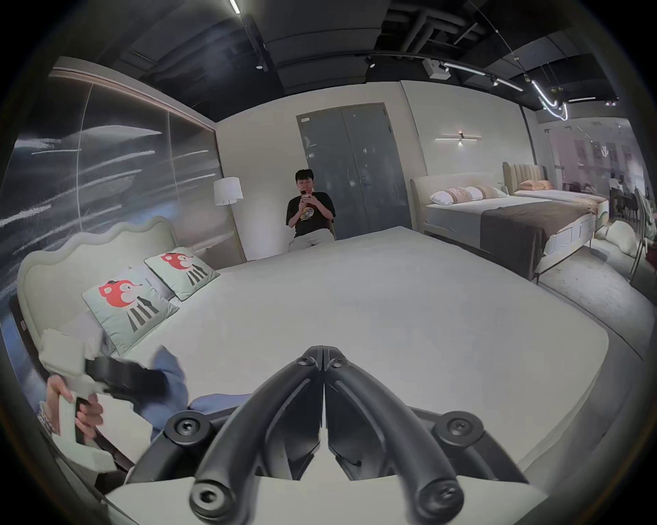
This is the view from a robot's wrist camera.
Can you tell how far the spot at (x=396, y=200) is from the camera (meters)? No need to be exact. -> 2.92 meters
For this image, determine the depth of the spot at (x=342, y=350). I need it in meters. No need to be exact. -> 0.38 meters
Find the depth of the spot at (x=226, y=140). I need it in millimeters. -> 2559 millimeters
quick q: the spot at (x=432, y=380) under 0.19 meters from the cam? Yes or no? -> No
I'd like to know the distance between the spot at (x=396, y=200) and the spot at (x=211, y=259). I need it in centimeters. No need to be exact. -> 282 centimeters
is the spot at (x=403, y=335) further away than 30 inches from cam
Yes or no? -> No
